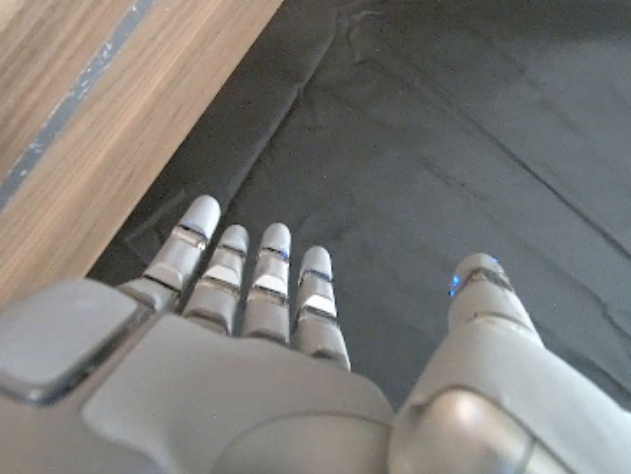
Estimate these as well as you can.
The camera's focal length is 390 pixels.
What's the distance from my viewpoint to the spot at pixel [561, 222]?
About 23.7 inches
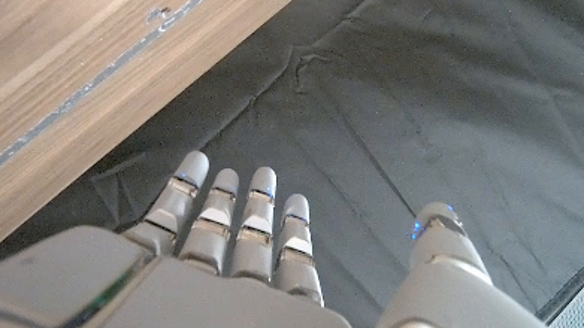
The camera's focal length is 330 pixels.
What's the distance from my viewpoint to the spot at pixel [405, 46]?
About 26.6 inches
